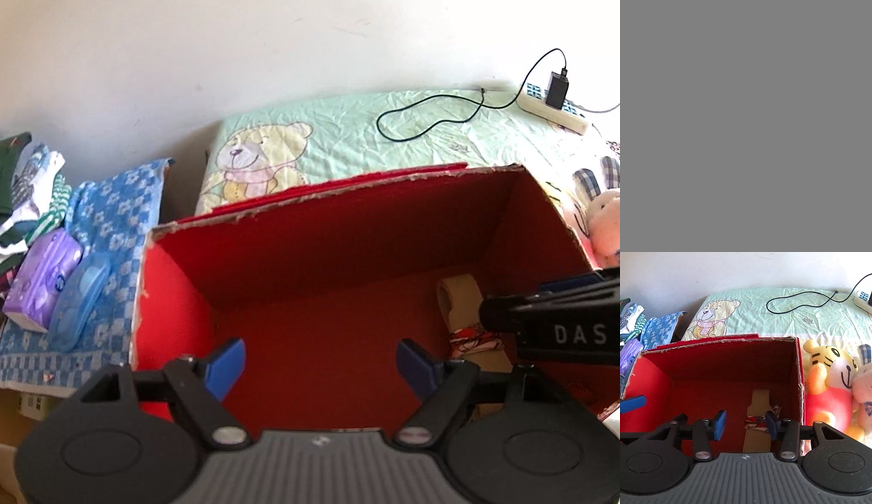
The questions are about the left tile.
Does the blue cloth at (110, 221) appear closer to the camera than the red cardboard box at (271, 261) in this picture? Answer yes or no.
no

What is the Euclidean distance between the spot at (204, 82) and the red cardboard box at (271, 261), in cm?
43.8 cm

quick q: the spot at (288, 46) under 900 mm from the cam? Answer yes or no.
yes

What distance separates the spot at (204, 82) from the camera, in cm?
50.4 cm

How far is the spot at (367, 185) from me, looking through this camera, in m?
0.208 m

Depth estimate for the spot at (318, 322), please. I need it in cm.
29.3 cm

